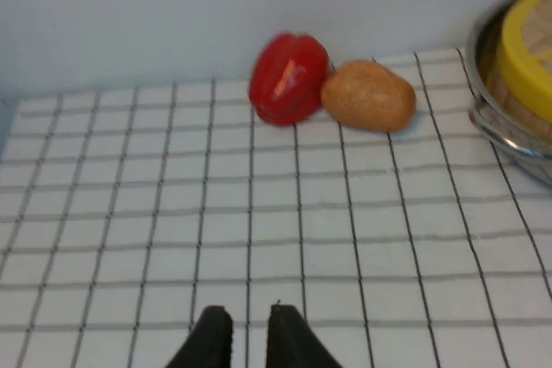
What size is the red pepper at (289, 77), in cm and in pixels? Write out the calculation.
Real size ≈ 9.4 cm
Edge pixels: (277, 125), (301, 33)
Size in pixels = √((301 - 277)² + (125 - 33)²) = 95 px
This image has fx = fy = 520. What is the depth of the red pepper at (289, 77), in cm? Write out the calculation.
Depth = focal length × real size / size in pixels = 520 × 9.4 / 95 = 51.5 cm
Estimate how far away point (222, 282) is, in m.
0.447
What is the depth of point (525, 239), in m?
0.433
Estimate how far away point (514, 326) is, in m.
0.389
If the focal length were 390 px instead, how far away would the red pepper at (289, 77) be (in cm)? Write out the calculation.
Depth = focal length × real size / size in pixels = 390 × 9.4 / 95 = 38.6 cm
